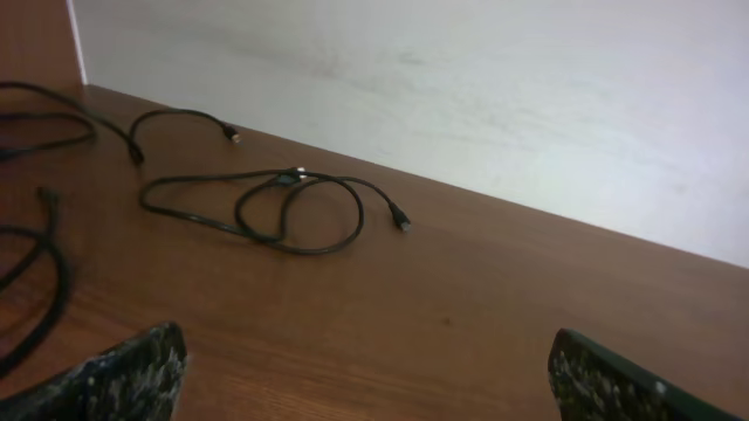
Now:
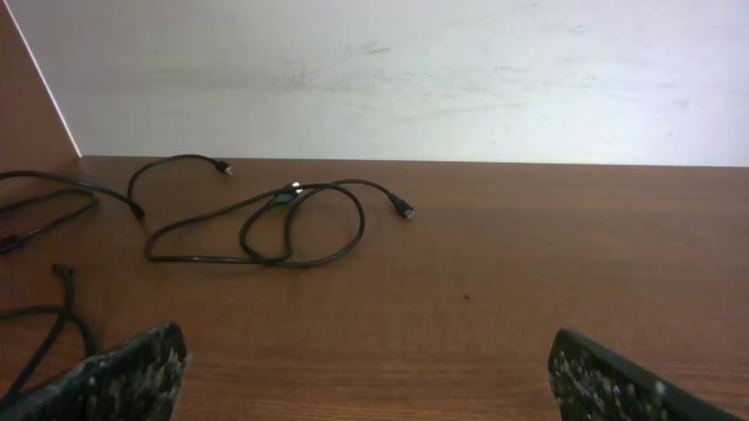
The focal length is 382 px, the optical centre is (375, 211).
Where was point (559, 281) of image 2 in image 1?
[535, 326]
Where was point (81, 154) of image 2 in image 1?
[86, 82]
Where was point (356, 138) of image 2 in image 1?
[368, 139]
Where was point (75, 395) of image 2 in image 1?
on the gripper
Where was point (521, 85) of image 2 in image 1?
[538, 131]
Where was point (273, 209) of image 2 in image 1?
[273, 188]
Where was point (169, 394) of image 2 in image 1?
on the gripper
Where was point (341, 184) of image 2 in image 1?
[346, 180]
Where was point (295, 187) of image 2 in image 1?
[300, 172]
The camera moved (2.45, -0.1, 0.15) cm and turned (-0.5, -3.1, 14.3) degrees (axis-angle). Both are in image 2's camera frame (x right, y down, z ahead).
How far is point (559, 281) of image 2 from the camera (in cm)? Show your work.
Match in image 1: (535, 326)
Lens distortion: small
Without the rotation = (535, 326) rotated by (0.5, 3.1, -14.3) degrees = (583, 279)
Parallax in x = 583 - 559 = 24 px
Pixels from centre = 583 - 375 = 208 px
Depth = (focal length × move right - pixels from centre × move ahead) / parallax = (382 × 2.45 - 208 × 0.15) / 24 = (935.9 - 31.2) / 24 = 904.7 / 24 = 37.7 cm
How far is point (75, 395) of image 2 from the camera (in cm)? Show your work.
Match in image 1: it moves with the camera, so can't triangulate
Depth ≈ 6.0 cm
